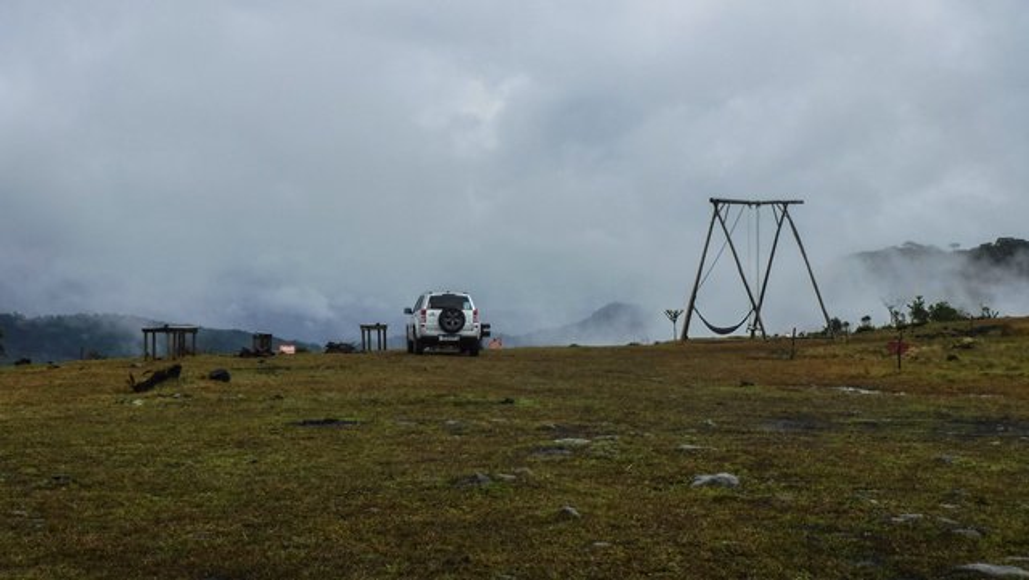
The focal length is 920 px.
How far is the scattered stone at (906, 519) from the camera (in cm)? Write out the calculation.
Edges: (890, 519), (923, 516)
Real size ~ 26.1 cm
Size in the image = sqrt((923 - 890)**2 + (519 - 516)**2) = 33 px
Distance from the camera = focal length * real size / size in the image = 920 * 26.1 / 33 = 727.6 cm
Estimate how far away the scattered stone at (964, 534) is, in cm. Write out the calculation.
Edges: (950, 530), (982, 536)
Real size ~ 23.9 cm
Size in the image = sqrt((982 - 950)**2 + (536 - 530)**2) = 33 px
Distance from the camera = focal length * real size / size in the image = 920 * 23.9 / 33 = 666.3 cm
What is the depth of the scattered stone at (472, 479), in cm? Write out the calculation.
Edges: (455, 481), (493, 480)
Real size ~ 36.3 cm
Size in the image = sqrt((493 - 455)**2 + (481 - 480)**2) = 38 px
Distance from the camera = focal length * real size / size in the image = 920 * 36.3 / 38 = 878.8 cm
